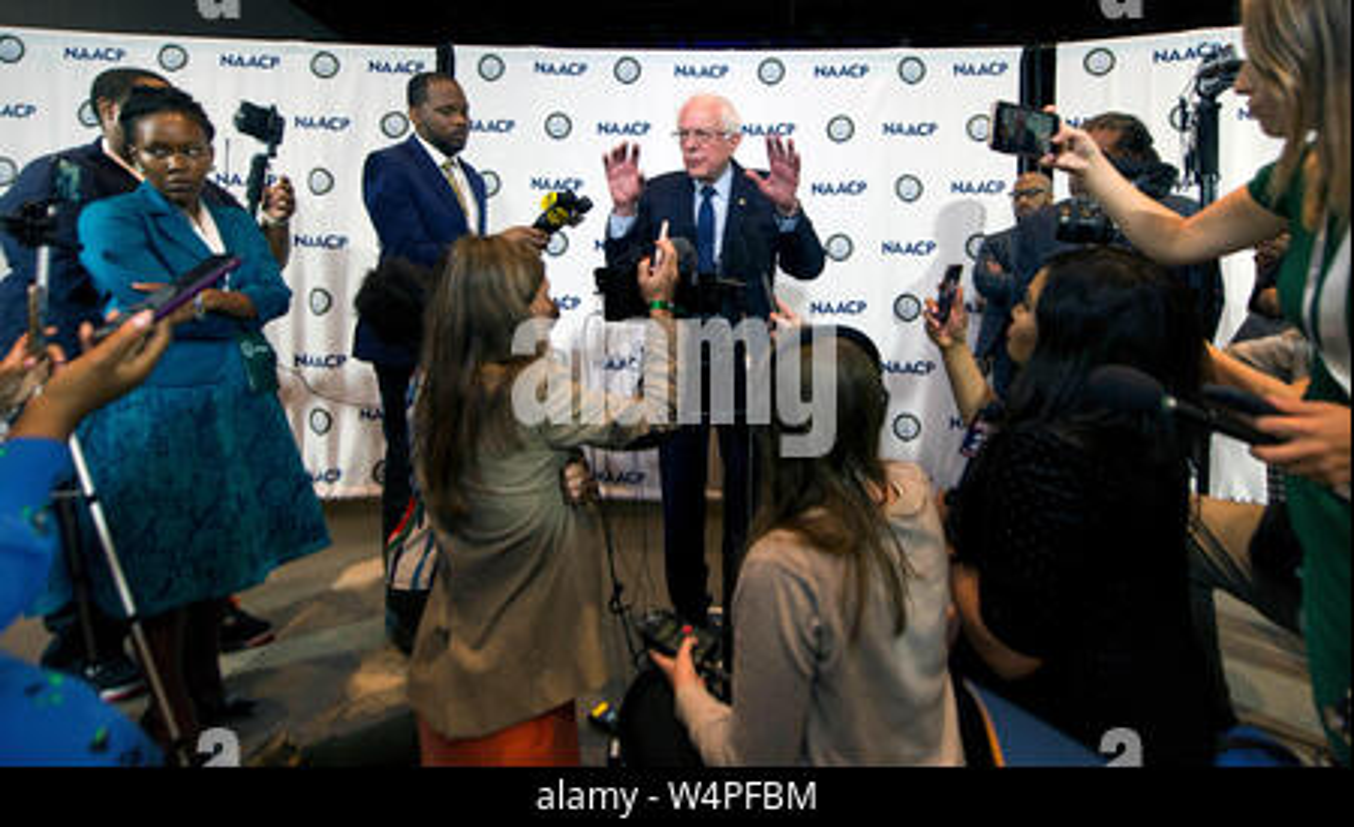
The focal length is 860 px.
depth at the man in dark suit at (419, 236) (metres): 2.6
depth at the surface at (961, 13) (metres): 3.4
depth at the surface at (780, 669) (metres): 1.1
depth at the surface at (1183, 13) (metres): 3.1
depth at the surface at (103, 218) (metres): 1.7
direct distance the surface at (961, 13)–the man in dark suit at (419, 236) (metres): 2.3
